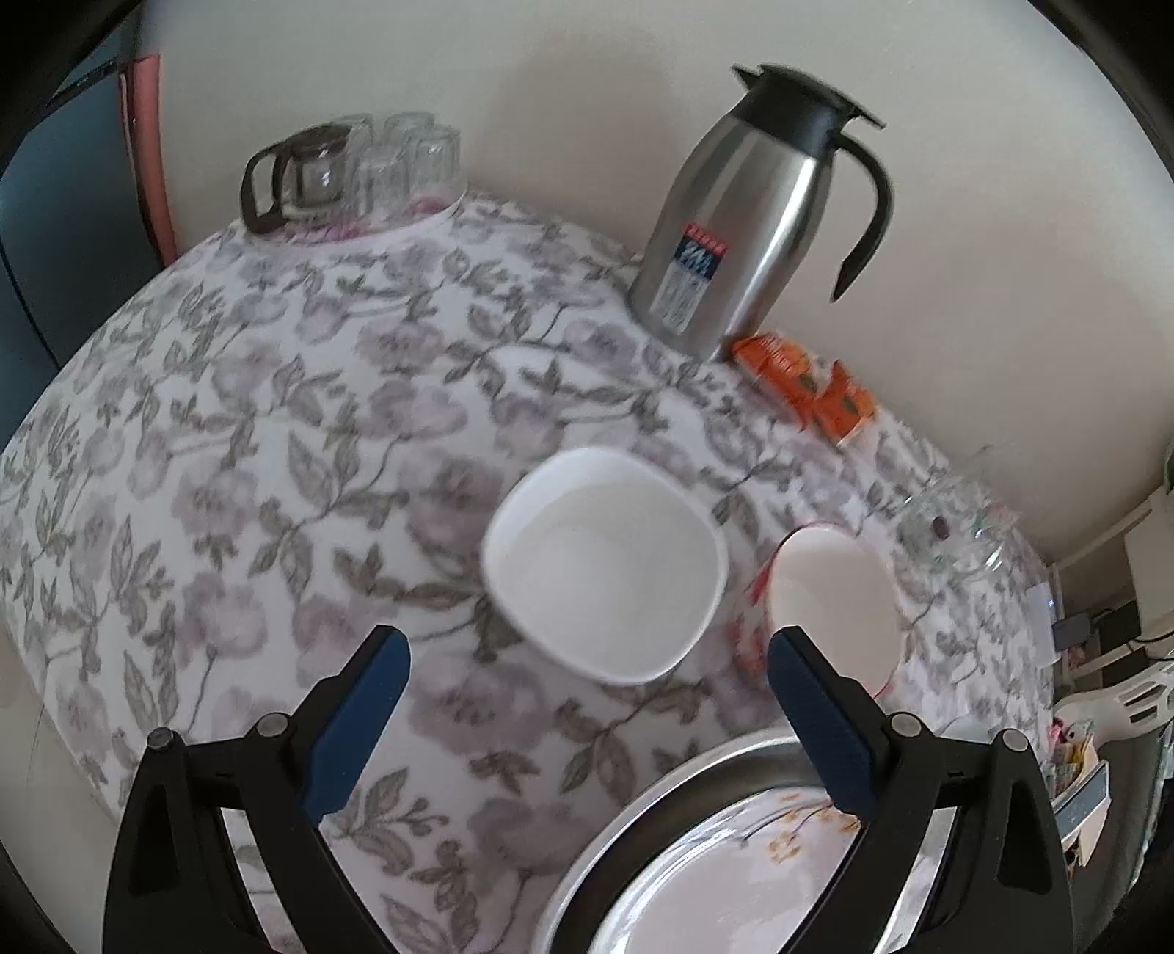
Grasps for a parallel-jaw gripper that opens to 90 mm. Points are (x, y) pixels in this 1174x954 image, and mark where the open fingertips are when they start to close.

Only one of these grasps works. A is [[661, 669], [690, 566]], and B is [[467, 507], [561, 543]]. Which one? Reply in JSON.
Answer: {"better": "B", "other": "too_narrow"}

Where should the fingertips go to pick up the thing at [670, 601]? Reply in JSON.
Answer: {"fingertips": [[632, 577], [726, 638]]}

